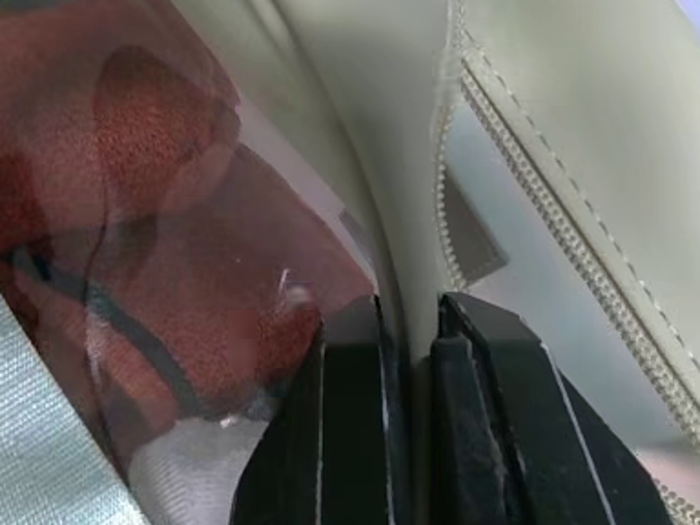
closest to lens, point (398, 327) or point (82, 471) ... Point (398, 327)
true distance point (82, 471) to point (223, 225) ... 2 inches
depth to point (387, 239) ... 3 inches
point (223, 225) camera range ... 5 inches
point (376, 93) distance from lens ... 3 inches
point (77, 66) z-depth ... 5 inches
